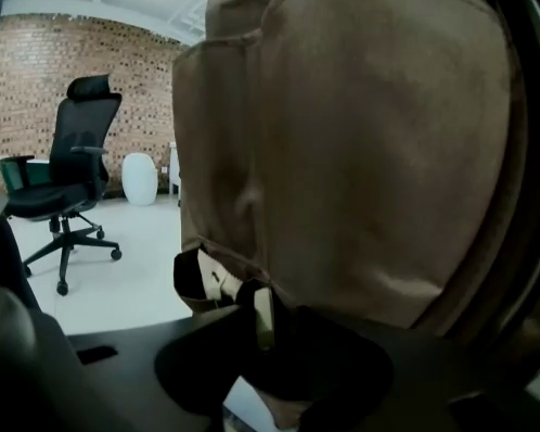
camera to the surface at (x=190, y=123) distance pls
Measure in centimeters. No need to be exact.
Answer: The surface at (x=190, y=123) sits about 13 cm away.
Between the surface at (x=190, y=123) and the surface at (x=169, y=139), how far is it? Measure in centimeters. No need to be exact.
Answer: Somewhere around 272 cm.
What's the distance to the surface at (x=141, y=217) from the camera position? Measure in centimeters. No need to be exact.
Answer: The camera is 145 cm from the surface at (x=141, y=217).
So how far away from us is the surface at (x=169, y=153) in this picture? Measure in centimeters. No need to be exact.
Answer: Roughly 224 cm.
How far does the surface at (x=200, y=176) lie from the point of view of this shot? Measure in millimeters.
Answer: It's 139 mm away.
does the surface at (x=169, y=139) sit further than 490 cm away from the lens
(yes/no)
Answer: No
